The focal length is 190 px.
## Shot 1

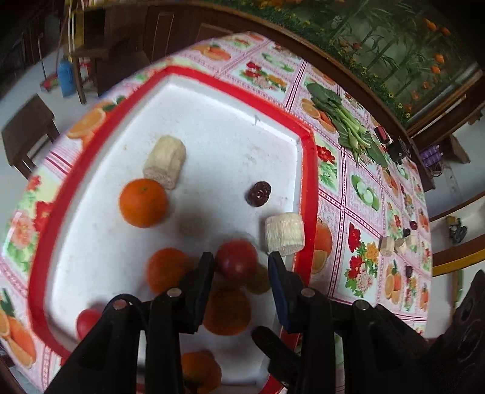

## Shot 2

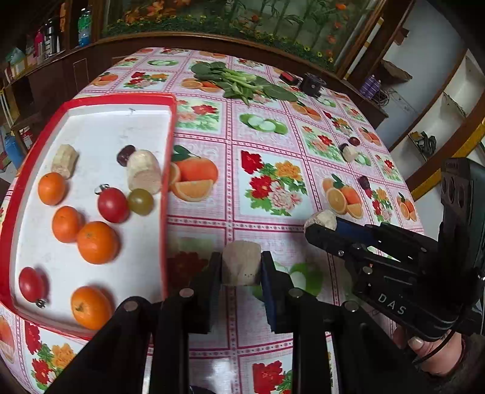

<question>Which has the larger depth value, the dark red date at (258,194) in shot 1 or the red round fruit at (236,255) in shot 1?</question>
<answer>The dark red date is the farther one.</answer>
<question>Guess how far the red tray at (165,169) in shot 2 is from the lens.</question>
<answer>16.1 cm, roughly.</answer>
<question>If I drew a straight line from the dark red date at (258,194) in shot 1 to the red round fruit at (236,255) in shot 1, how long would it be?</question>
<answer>It's about 5.8 cm.</answer>
